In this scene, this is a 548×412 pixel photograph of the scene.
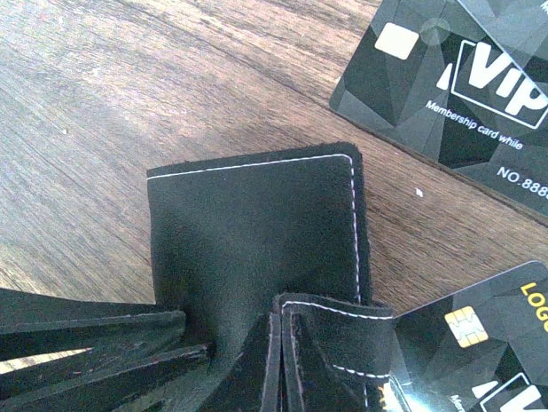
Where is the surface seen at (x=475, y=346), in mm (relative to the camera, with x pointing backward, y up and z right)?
(-103, -42, 61)

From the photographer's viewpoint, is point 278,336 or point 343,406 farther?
point 278,336

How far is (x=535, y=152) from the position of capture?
0.096 m

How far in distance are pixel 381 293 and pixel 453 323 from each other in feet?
0.074

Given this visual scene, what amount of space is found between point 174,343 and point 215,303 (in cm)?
2.1

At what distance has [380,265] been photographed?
0.111 metres

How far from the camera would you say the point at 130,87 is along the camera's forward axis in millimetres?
139

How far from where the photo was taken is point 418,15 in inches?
4.14

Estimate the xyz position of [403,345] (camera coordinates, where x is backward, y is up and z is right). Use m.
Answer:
(-0.109, -0.045, 0.041)

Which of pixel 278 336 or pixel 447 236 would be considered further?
pixel 447 236

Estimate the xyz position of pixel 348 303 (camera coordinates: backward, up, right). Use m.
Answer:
(-0.095, -0.027, 0.021)

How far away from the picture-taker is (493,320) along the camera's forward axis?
0.101m

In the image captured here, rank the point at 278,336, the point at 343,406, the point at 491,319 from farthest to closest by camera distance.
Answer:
the point at 491,319, the point at 278,336, the point at 343,406

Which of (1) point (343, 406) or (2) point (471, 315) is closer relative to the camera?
(1) point (343, 406)

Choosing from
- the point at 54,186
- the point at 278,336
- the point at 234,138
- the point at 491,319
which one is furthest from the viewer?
the point at 54,186

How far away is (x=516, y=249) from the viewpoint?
99 mm

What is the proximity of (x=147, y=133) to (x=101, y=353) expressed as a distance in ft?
0.266

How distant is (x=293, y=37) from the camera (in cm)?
11.8

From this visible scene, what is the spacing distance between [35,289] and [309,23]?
6.48 inches

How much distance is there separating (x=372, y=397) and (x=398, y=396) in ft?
0.068

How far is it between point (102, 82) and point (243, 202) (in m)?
0.088

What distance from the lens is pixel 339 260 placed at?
0.096m

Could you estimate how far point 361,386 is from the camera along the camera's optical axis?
0.093 meters
